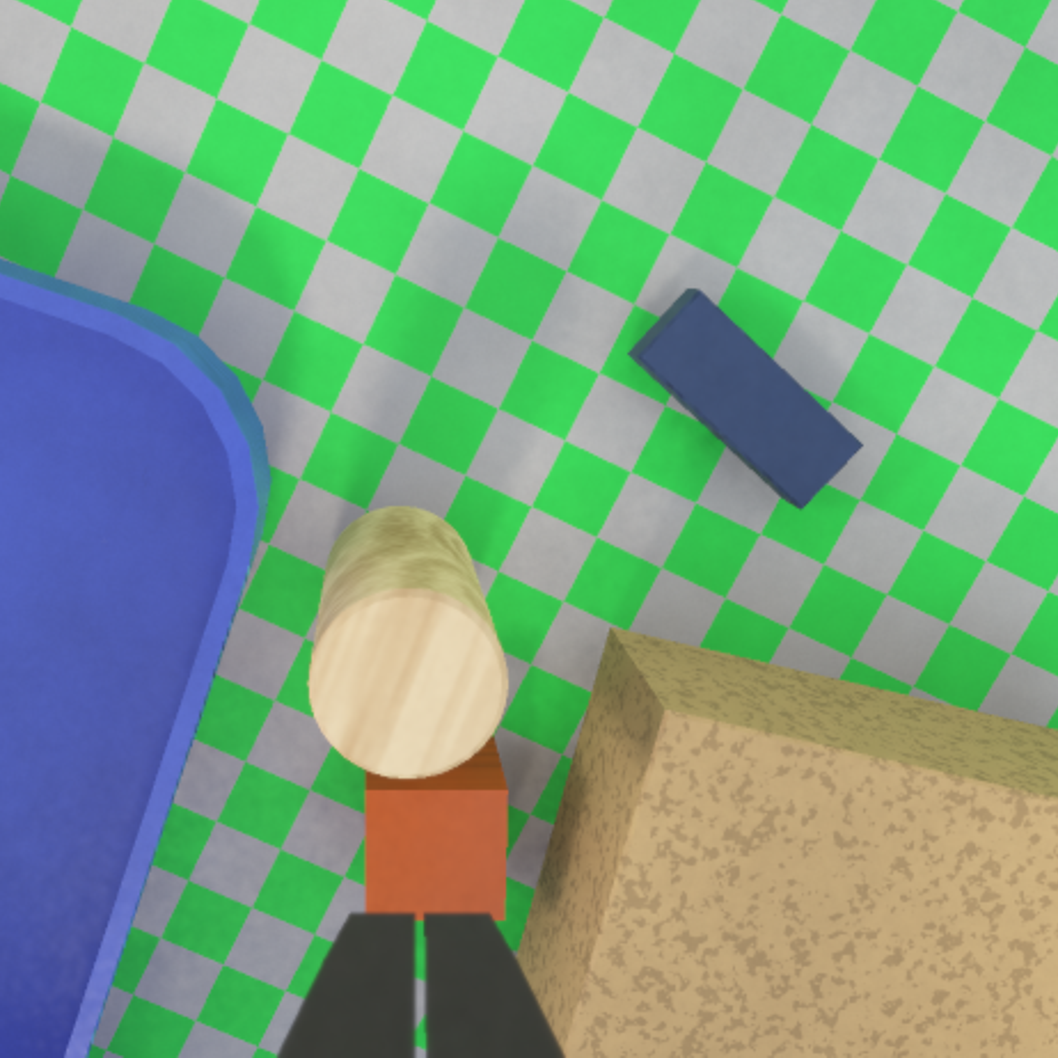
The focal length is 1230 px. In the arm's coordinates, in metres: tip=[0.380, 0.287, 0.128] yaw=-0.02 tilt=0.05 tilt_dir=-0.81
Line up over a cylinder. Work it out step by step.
Cylinder: pixel (404, 646)
Going straight down, the gripper lands at: (399, 648)
Gap right in the picture ≈ 0.001 m
Gap up in the picture ≈ 0.000 m
Picture right, in the arm's axes = (cos(yaw), sin(yaw)) = (cos(-0.02), sin(-0.02)) = (1.000, -0.020)
Picture up, in the arm's axes = (-sin(yaw), cos(yaw)) = (0.020, 1.000)
Move = gap right × picture right + gap up × picture up = 0.001 × (1.000, -0.020) + 0.000 × (0.020, 1.000) = (0.001, 0.000) m
Target = tip + move = (0.380, 0.287) + (0.001, 0.000) = (0.381, 0.287) m
Length of the move = √(0.001² + 0.000²) = 0.001 m
Lined up already (within 0.02 m)? 0.001 < 0.02, so yes
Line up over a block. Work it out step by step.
Block: pixel (745, 397)
Going straight down, the gripper lands at: (399, 648)
Gap right in the picture ≈ 0.080 m
Gap up in the picture ≈ 0.037 m
Picture right, in the arm's axes = (cos(yaw), sin(yaw)) = (cos(-0.02), sin(-0.02)) = (1.000, -0.020)
Picture up, in the arm's axes = (-sin(yaw), cos(yaw)) = (0.020, 1.000)
Move = gap right × picture right + gap up × picture up = 0.080 × (1.000, -0.020) + 0.037 × (0.020, 1.000) = (0.081, 0.035) m
Target = tip + move = (0.380, 0.287) + (0.081, 0.035) = (0.461, 0.322) m
Length of the move = √(0.081² + 0.035²) = 0.088 m
Lined up already (within 0.02 m)? 0.088 ≥ 0.02, so no
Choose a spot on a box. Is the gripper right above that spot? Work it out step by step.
Box: pixel (820, 873)
Going straight down, the gripper lands at: (399, 648)
Gap right in the picture ≈ 0.086 m
Gap up in the picture ≈ -0.055 m
Picture right, in the arm's axes = (cos(yaw), sin(yaw)) = (cos(-0.02), sin(-0.02)) = (1.000, -0.020)
Picture up, in the arm's axes = (-sin(yaw), cos(yaw)) = (0.020, 1.000)
Move = gap right × picture right + gap up × picture up = 0.086 × (1.000, -0.020) + (-0.055) × (0.020, 1.000) = (0.085, -0.057) m
Target = tip + move = (0.380, 0.287) + (0.085, -0.057) = (0.465, 0.230) m
Length of the move = √(0.085² + (-0.057)²) = 0.102 m
Lined up (within 0.02 m)? 0.102 ≥ 0.02, so no
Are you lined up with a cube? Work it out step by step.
Cube: pixel (438, 839)
Going straight down, the gripper lands at: (399, 648)
Gap right in the picture ≈ 0.009 m
Gap up in the picture ≈ -0.060 m
Picture right, in the arm's axes = (cos(yaw), sin(yaw)) = (cos(-0.02), sin(-0.02)) = (1.000, -0.020)
Picture up, in the arm's axes = (-sin(yaw), cos(yaw)) = (0.020, 1.000)
Move = gap right × picture right + gap up × picture up = 0.009 × (1.000, -0.020) + (-0.060) × (0.020, 1.000) = (0.008, -0.060) m
Target = tip + move = (0.380, 0.287) + (0.008, -0.060) = (0.388, 0.227) m
Length of the move = √(0.008² + (-0.060)²) = 0.061 m
Lined up (within 0.02 m)? 0.061 ≥ 0.02, so no
